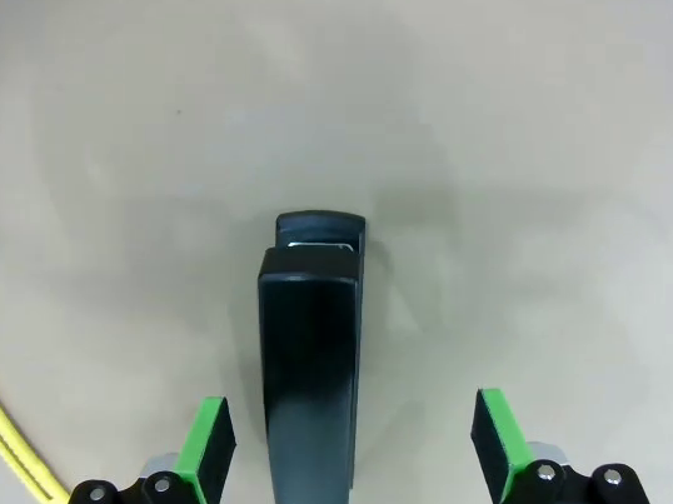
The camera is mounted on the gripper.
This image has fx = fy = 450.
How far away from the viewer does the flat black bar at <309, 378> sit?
approximately 124 millimeters
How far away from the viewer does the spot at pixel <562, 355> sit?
approximately 172 millimeters
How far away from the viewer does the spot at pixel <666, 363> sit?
approximately 171 millimeters
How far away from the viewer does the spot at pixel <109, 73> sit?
approximately 158 millimeters
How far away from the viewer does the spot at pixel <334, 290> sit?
approximately 115 millimeters
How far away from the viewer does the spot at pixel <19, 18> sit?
approximately 153 millimeters
